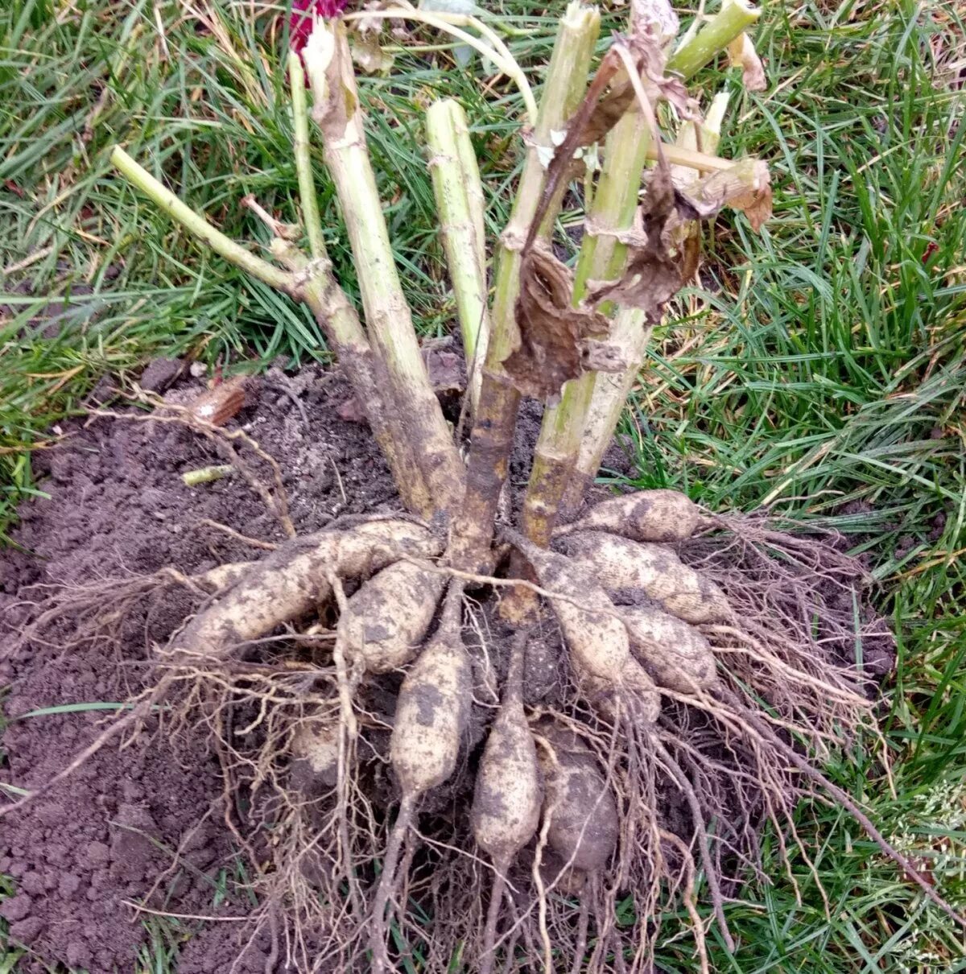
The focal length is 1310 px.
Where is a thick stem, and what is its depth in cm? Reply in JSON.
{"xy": [381, 267], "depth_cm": 73.3}
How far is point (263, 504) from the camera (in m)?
0.775
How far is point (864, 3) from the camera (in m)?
0.926
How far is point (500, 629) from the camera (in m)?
0.708
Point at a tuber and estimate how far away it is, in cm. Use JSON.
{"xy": [299, 583], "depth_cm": 68.1}
